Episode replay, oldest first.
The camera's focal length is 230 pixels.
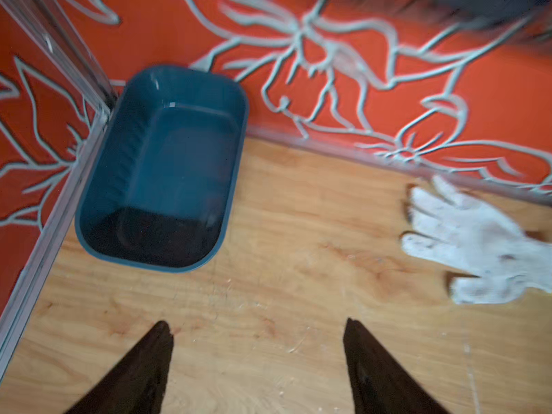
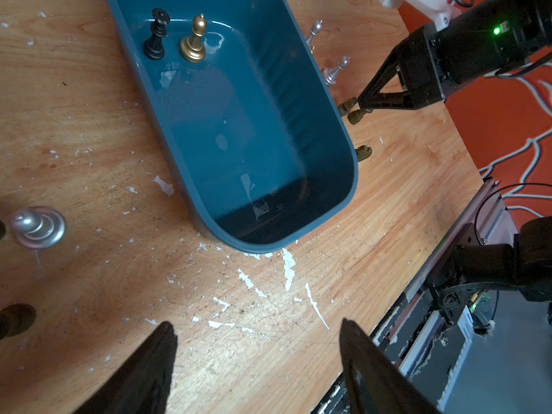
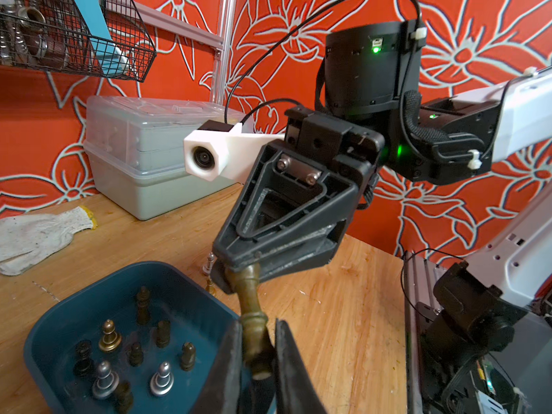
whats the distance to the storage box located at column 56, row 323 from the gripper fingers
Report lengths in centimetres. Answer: approx. 28.1 centimetres
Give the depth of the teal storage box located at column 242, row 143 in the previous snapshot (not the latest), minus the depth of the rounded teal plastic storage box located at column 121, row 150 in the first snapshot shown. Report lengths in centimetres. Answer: -6.7 centimetres
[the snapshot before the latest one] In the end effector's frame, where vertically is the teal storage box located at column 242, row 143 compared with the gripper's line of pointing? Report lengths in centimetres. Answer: up: 2.8 centimetres
